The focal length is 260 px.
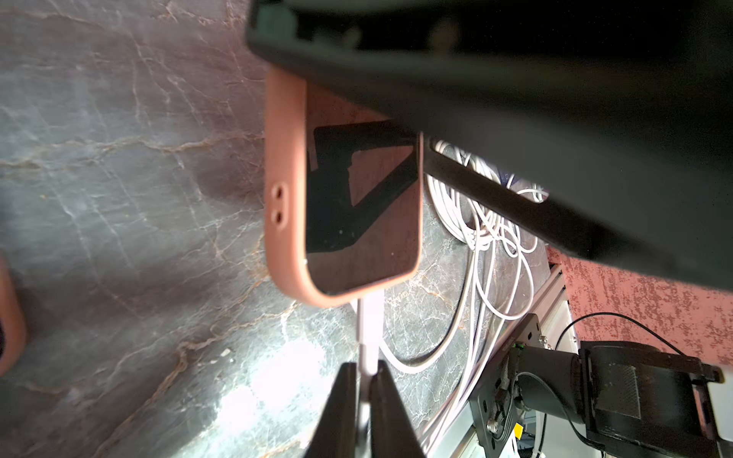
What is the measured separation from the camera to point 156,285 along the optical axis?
11.4 centimetres

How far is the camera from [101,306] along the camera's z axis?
10.2 centimetres

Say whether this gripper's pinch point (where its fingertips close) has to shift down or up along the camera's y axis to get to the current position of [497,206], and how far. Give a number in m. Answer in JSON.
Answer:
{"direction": "up", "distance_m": 0.058}

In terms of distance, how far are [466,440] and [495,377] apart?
6.8 centimetres

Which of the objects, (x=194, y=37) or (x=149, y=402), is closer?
(x=149, y=402)

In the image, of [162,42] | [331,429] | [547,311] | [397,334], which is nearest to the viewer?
[331,429]

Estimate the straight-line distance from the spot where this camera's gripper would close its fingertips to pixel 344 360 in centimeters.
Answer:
8.2

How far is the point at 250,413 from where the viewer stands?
0.130 metres

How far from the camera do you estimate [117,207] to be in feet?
0.361

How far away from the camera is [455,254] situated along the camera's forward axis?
276 millimetres

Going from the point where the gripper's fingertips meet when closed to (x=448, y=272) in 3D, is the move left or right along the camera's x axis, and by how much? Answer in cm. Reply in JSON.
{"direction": "right", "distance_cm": 8.7}

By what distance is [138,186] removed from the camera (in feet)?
0.378

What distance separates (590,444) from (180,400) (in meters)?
0.309

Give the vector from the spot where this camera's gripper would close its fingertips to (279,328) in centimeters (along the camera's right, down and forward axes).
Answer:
(-4.8, 0.3, 5.0)

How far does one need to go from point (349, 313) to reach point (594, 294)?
554 mm

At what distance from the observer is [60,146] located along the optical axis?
10.2cm

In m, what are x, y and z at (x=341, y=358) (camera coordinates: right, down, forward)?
(-0.015, 0.081, 0.168)

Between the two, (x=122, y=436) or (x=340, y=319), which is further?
(x=340, y=319)

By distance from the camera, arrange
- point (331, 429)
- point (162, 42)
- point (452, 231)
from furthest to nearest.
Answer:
point (452, 231) → point (162, 42) → point (331, 429)

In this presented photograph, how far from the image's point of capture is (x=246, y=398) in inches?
5.12

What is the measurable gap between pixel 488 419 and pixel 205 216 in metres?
0.307

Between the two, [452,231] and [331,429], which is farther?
[452,231]

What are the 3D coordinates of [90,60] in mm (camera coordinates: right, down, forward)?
(-119, -68, 111)

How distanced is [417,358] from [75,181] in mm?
230

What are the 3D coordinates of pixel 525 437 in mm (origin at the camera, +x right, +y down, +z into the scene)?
(184, 225, 293)

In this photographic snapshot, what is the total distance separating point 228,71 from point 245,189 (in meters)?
0.065

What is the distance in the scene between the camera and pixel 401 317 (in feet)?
0.686
